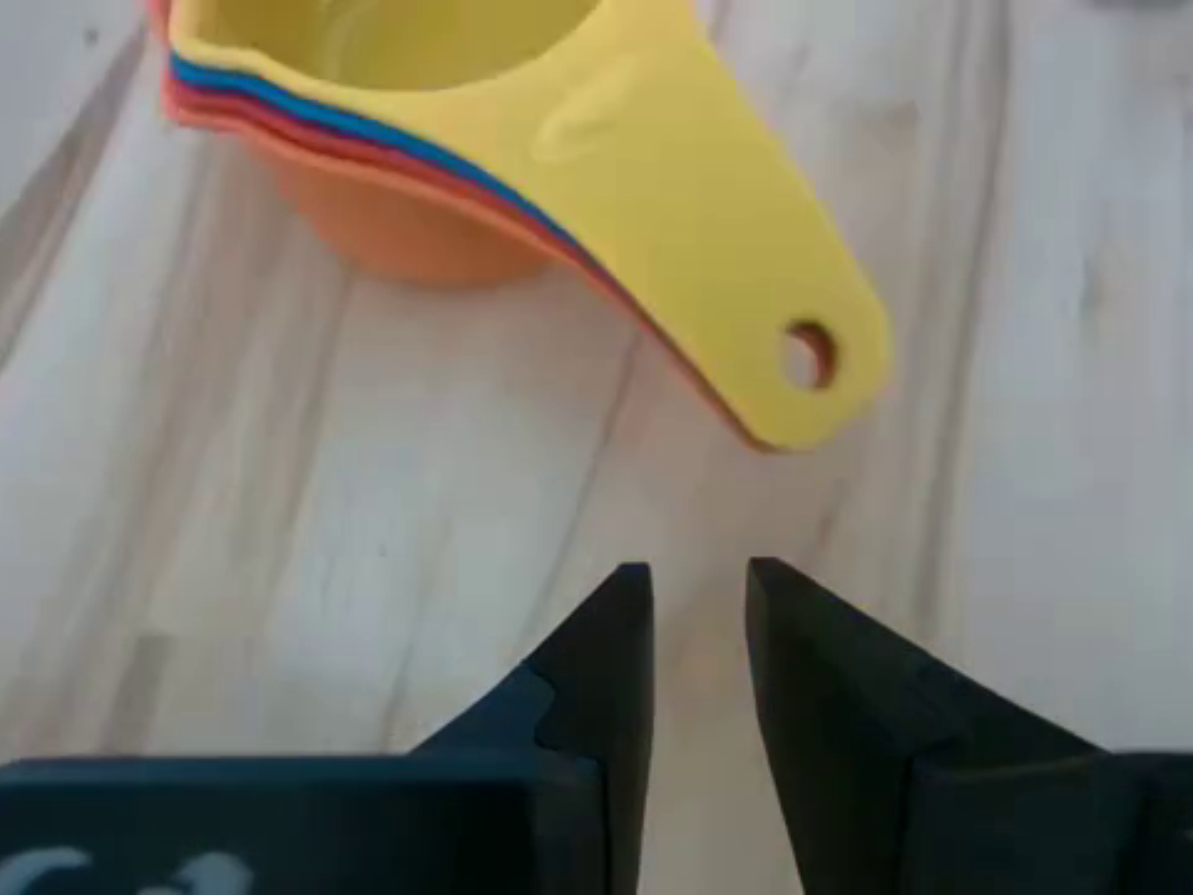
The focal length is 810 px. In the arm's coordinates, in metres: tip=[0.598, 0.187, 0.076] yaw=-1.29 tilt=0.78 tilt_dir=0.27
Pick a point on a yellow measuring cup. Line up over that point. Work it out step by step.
Yellow measuring cup: pixel (575, 90)
Spot straight below the gripper: (673, 668)
Error right in the picture ~ -0.018 m
Error up in the picture ~ 0.073 m
Picture right, in the arm's axes = (cos(yaw), sin(yaw)) = (cos(-1.29), sin(-1.29)) = (0.277, -0.961)
Picture up, in the arm's axes = (-sin(yaw), cos(yaw)) = (0.961, 0.277)
Move = error right * picture right + error up * picture up = -0.018 * (0.277, -0.961) + 0.073 * (0.961, 0.277) = (0.065, 0.038) m
New position = tip + move = (0.598, 0.187) + (0.065, 0.038) = (0.663, 0.225) m
Distance to move = sqrt(0.065**2 + 0.038**2) = 0.075 m
Lined up already (within 0.02 m)? 0.075 >= 0.02, so no
